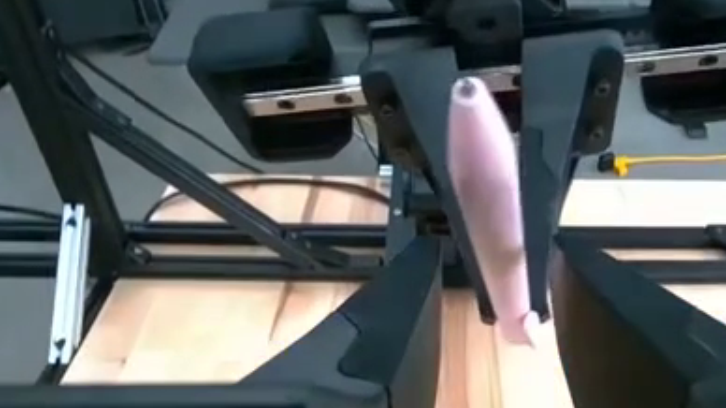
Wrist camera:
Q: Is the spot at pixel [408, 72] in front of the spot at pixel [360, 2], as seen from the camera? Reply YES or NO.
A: YES
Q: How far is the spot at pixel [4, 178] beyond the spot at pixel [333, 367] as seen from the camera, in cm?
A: About 229 cm
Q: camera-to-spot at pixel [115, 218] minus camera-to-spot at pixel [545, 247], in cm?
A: About 52 cm
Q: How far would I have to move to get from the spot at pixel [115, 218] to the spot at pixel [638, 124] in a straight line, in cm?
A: About 232 cm
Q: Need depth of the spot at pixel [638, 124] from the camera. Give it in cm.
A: About 246 cm
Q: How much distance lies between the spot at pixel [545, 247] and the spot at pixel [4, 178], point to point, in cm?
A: About 257 cm
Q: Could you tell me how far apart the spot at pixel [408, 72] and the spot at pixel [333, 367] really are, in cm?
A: About 13 cm
